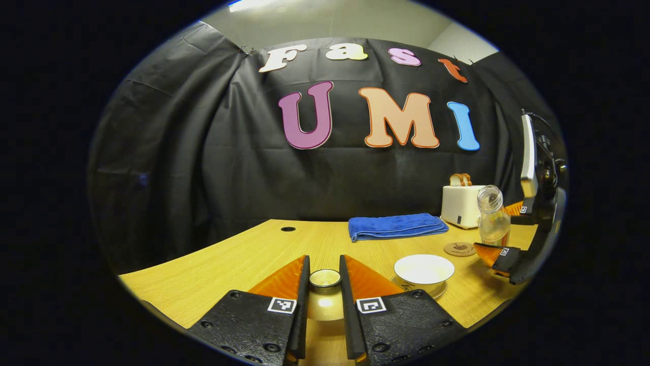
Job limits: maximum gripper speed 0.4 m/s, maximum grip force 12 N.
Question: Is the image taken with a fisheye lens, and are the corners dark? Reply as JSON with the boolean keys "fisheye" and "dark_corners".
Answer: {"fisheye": true, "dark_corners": true}

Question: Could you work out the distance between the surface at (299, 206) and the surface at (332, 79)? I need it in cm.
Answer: 73 cm

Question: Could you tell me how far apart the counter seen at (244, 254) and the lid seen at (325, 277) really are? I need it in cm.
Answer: 30 cm

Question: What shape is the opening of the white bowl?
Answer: The opening of the white bowl is round.

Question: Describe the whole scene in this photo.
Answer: A fisheye view shows a light wooden table in front of a black curtain with colourful letters on it spelling "Fast UMI". On the table are a folded blue cloth, a white toaster with bread in it, a clear glass bottle or jar and a white bowl. Black gripper jaws with orange fingers are at the bottom, and another similar gripper is at the right.

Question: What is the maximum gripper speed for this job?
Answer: The maximum gripper speed is 0.4 m/s.

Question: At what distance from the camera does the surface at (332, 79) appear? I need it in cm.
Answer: 65 cm

